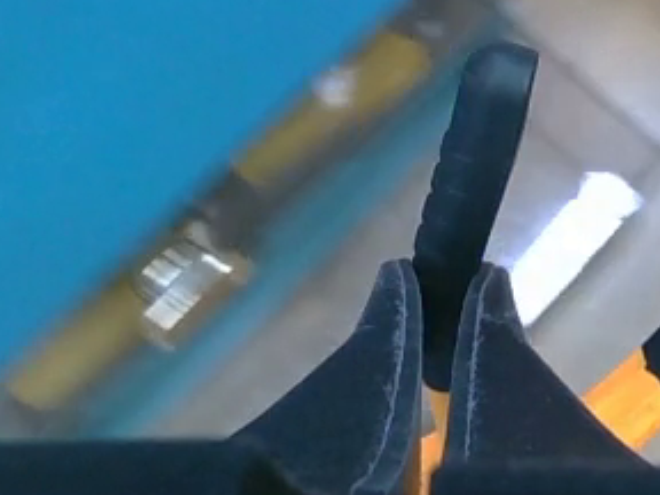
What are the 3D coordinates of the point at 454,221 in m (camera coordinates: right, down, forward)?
(0.018, -0.004, 0.131)

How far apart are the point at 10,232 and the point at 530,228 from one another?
23.0 cm

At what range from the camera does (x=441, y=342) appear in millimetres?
107

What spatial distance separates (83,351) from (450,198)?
0.712 ft

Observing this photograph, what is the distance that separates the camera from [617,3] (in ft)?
1.42

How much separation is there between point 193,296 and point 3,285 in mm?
64

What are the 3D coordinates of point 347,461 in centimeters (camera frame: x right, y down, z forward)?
(0.2, 1.7, 7.5)

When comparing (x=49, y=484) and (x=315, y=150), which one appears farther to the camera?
(x=315, y=150)

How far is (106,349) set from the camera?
0.33 m

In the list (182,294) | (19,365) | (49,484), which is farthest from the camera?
(182,294)

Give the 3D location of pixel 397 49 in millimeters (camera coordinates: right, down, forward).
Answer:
(25, -74, 333)

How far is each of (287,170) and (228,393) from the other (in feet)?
0.42

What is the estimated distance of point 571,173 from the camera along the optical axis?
41.8 cm

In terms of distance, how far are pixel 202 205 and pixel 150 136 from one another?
1.34 inches

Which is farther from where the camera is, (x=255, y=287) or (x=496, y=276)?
(x=255, y=287)

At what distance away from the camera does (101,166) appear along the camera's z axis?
27.7 cm

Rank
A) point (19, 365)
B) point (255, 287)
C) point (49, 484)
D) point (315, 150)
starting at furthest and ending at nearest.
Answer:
1. point (255, 287)
2. point (315, 150)
3. point (19, 365)
4. point (49, 484)

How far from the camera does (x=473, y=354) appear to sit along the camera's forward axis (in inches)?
4.03

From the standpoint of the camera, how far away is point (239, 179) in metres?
0.32

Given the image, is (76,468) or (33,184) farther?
(33,184)

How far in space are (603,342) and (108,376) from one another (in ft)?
0.69

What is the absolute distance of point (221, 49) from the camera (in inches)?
11.04

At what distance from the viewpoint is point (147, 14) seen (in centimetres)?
28.6
